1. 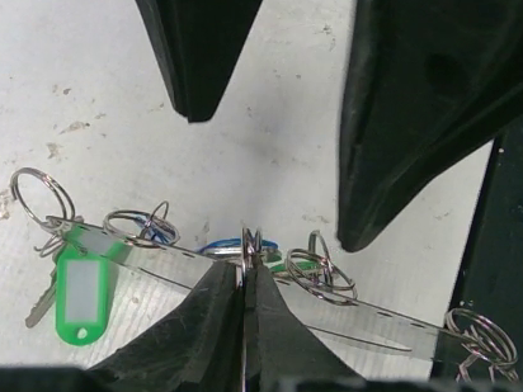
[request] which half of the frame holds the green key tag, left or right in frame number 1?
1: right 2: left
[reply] 2
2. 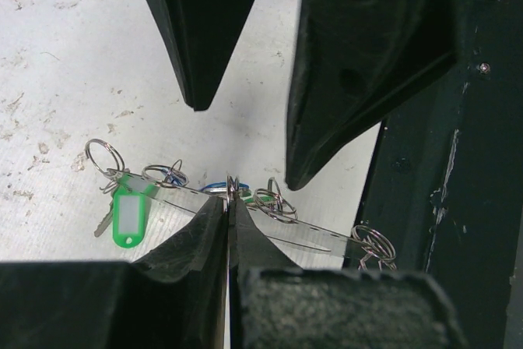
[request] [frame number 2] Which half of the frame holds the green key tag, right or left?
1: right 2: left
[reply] 2
